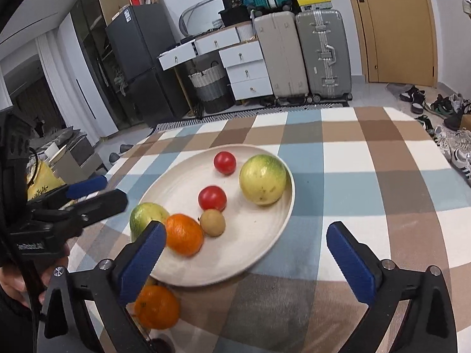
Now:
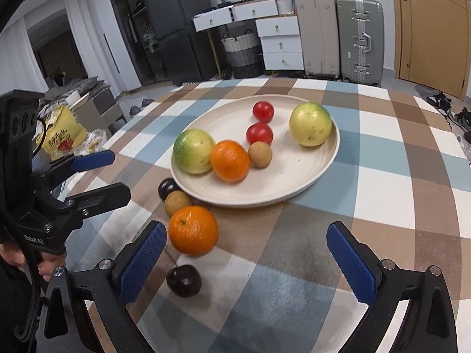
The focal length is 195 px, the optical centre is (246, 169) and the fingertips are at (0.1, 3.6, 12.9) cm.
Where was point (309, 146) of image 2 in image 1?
[264, 204]
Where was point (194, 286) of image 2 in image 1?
out of view
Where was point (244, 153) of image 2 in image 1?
[195, 226]
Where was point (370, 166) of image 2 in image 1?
[337, 213]
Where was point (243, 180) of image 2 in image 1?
[199, 252]
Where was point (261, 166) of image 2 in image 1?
[215, 235]
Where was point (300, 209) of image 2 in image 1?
[259, 278]
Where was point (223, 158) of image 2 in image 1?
[172, 236]
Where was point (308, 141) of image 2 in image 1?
[261, 201]
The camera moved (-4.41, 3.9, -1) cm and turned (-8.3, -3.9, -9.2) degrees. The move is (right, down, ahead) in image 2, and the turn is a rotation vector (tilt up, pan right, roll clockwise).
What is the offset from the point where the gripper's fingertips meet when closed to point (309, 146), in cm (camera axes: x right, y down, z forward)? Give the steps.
Same point in image 1: (264, 204)
Lens distortion: too large to triangulate
Depth by eye ≈ 21.8 cm
Right of the camera ≈ 7.3 cm
Down from the camera ≈ -2.8 cm
Offset = (right, down, depth) − fingertips = (7.3, -2.8, 21.8) − (0.1, 3.6, 12.9) = (7.2, -6.4, 8.9) cm
Would the fingertips close on that exact spot? no
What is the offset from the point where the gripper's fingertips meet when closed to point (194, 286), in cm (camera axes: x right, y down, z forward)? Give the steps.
Same point in image 1: out of view, so can't triangulate
Depth by eye ≈ 12.9 cm
Right of the camera ≈ -4.1 cm
Down from the camera ≈ 9.1 cm
Offset = (right, down, depth) − fingertips = (-4.1, 9.1, 12.9) − (0.1, 3.6, 12.9) = (-4.2, 5.5, 0.0) cm
Would the fingertips close on that exact spot? no
